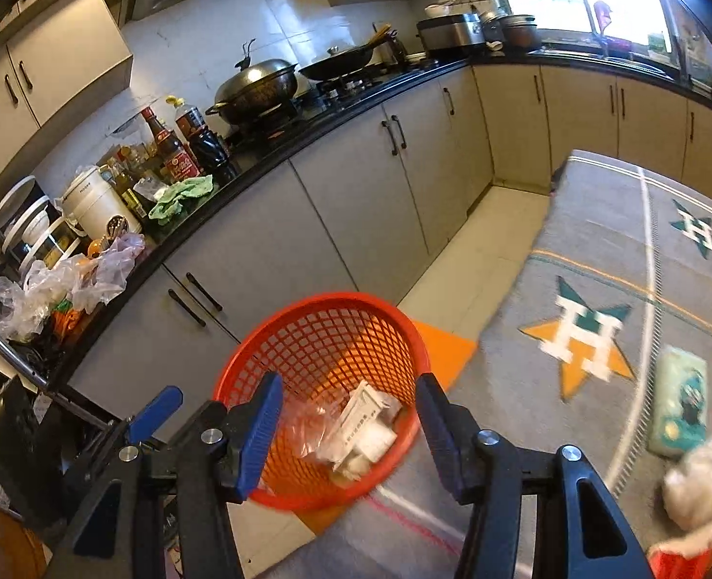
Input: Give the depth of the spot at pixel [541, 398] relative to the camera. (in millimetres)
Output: roughly 161mm
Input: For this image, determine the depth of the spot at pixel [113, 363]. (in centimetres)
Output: roughly 49.9cm
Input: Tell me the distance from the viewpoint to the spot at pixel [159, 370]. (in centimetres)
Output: roughly 59.1cm
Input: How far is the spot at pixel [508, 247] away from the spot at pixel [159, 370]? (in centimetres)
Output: roughly 138.9cm
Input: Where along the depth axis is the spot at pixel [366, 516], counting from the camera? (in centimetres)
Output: roughly 14.8cm
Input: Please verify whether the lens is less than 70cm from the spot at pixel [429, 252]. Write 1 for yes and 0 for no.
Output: 0
